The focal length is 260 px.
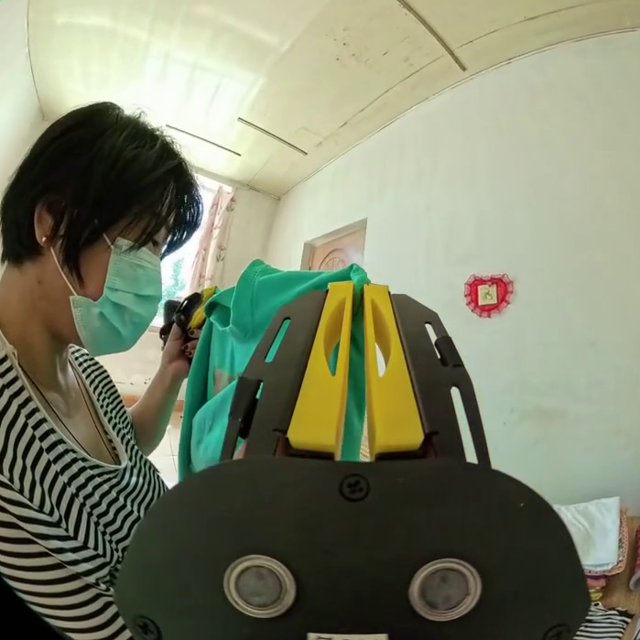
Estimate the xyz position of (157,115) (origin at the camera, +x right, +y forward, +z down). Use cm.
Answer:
(-206.2, 212.5, -231.4)

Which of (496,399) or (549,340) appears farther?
(496,399)

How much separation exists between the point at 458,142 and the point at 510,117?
1.468ft

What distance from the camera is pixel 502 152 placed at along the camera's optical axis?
1.142 m

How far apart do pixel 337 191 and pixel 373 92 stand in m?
1.147

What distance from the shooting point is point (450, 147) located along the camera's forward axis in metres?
1.482

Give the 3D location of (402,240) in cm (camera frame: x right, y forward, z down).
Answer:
(62.3, 181.7, -60.3)

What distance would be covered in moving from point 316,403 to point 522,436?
4.888ft

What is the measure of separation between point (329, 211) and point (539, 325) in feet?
7.804

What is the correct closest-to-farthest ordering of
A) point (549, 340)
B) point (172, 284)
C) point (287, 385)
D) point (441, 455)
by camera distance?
point (441, 455)
point (287, 385)
point (549, 340)
point (172, 284)

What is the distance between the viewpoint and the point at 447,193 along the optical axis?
59.18 inches

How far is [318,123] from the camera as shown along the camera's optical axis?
2.257 metres

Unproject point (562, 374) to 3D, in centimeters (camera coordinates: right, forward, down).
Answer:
(114.1, 86.3, 30.7)

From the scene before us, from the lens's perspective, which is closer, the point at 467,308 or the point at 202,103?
the point at 467,308

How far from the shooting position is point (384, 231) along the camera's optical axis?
198.4cm

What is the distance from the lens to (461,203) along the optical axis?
141.2 cm

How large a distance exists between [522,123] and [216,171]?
3841 millimetres

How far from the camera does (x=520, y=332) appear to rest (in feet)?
3.522

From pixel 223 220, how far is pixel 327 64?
259.9cm

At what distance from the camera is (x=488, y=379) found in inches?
47.08

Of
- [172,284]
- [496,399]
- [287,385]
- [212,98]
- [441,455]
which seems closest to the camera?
[441,455]

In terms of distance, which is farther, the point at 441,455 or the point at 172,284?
the point at 172,284

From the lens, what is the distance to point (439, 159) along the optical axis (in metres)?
1.560
